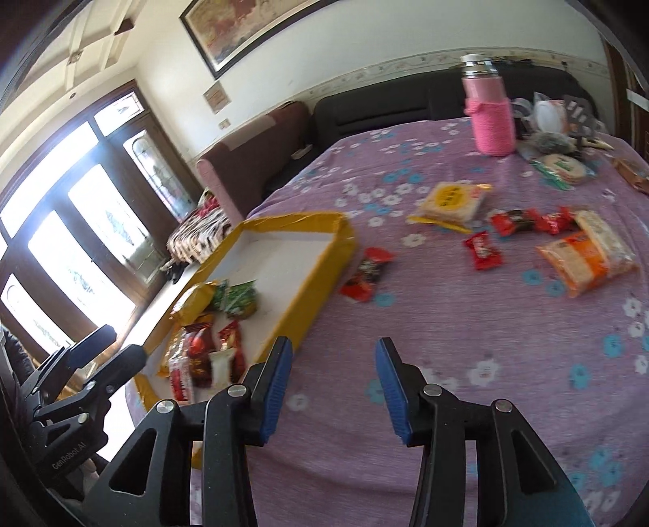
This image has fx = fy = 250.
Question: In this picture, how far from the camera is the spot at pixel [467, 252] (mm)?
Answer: 232 mm.

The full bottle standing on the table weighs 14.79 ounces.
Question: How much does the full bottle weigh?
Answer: 14.79 ounces

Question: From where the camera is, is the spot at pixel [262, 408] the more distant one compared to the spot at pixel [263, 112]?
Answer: No.

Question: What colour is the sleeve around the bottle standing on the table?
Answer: The sleeve around the bottle is pink.

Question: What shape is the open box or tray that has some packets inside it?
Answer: Rectangular

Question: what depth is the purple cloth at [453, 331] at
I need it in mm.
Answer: 187 mm.

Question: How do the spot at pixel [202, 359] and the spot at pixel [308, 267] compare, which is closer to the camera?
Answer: The spot at pixel [202, 359].

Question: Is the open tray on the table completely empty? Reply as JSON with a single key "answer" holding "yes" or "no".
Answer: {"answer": "no"}

